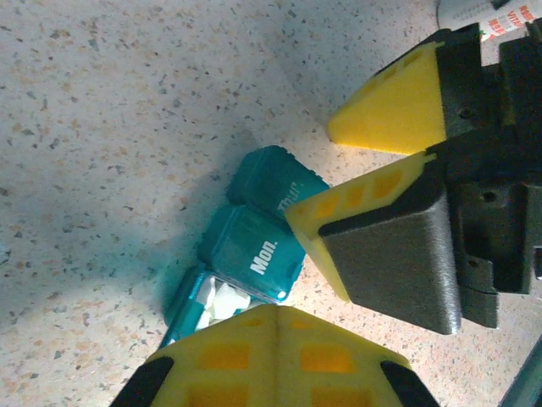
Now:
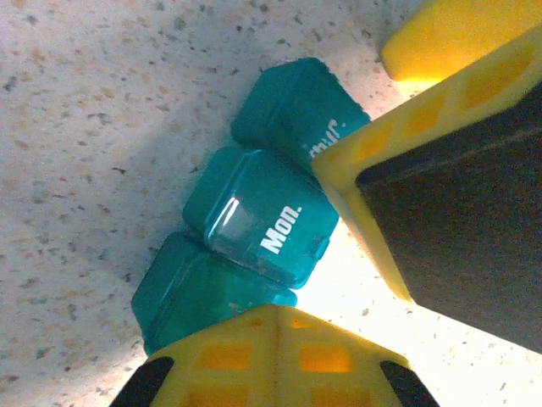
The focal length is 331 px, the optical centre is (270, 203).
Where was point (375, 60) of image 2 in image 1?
[314, 130]
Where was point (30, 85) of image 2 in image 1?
[68, 144]
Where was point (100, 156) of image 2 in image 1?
[115, 197]
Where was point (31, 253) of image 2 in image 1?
[58, 271]
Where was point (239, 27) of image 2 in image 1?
[218, 106]
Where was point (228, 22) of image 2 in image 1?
[210, 103]
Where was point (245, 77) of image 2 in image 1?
[221, 141]
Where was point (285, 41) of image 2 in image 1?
[250, 117]
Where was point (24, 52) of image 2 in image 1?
[66, 121]
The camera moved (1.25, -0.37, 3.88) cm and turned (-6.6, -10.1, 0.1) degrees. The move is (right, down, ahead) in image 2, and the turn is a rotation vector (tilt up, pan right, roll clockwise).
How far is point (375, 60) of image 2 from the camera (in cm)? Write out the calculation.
Same point in image 1: (314, 130)
Lens distortion: small
Corrected for the turn = (314, 130) rotated by (6.6, 10.1, -0.1) degrees = (378, 85)
Parallax in y = 85 − 60 = 25 px
Pixels from centre = 85 − 203 = -118 px
Depth = (focal length × move down − pixels from centre × move ahead) ÷ parallax = (331 × (-0.37) − (-118) × 3.88) ÷ 25 = (-122.47 − (-457.84)) ÷ 25 = 335.37 ÷ 25 = 13.4 cm
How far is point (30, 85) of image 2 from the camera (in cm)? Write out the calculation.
Same point in image 1: (68, 144)
Lens distortion: small
Corrected for the turn = (68, 144) rotated by (6.6, 10.1, -0.1) degrees = (137, 111)
Parallax in x = 137 − 30 = 107 px
Pixels from centre = 137 − 270 = -133 px
Depth = (focal length × move right − pixels from centre × move ahead) ÷ parallax = (331 × 1.25 − (-133) × 3.88) ÷ 107 = (413.75 − (-516.04)) ÷ 107 = 929.79 ÷ 107 = 8.7 cm
